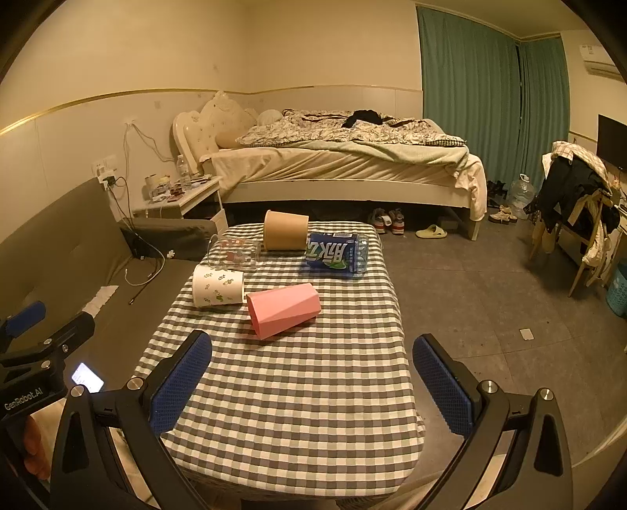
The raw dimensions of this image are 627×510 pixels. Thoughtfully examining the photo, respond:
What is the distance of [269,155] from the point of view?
1426 millimetres

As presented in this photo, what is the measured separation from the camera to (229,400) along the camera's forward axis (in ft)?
0.823

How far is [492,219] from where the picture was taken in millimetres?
1771

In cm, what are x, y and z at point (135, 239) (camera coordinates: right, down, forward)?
(-84.4, -11.2, 91.3)

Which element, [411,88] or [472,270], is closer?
[472,270]

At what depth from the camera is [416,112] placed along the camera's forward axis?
90.56 inches

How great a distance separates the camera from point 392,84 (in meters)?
2.154

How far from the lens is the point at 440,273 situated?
1.237 m

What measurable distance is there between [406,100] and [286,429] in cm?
313.9

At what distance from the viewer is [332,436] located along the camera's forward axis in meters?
0.213

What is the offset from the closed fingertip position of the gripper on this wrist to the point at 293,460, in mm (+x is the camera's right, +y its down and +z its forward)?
(-22, 169, 60)

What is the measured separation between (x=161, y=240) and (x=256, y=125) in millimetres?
1451

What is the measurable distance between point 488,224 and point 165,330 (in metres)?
2.348

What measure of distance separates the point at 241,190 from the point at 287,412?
59.63 inches

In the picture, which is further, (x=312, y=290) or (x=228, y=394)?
(x=312, y=290)

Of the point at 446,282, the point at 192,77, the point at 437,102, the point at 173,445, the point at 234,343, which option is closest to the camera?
the point at 173,445

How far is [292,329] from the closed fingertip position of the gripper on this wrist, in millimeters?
228

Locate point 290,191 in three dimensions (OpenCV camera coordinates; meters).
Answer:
(-0.143, -0.461, 1.495)

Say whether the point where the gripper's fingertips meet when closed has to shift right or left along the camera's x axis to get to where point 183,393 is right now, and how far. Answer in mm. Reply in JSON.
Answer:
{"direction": "left", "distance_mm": 53}

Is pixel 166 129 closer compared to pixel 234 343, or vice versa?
pixel 234 343

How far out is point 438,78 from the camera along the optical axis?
2010 mm

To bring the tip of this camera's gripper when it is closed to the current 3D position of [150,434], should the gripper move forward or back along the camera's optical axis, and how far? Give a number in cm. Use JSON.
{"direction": "back", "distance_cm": 8.7}

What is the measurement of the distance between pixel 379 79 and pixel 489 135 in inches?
64.49

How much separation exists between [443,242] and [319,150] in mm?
1034

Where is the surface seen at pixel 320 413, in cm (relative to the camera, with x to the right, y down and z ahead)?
(0.9, 17.1, 23.8)

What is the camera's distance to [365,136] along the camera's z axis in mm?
1387

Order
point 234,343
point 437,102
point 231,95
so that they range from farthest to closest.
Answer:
point 437,102
point 231,95
point 234,343
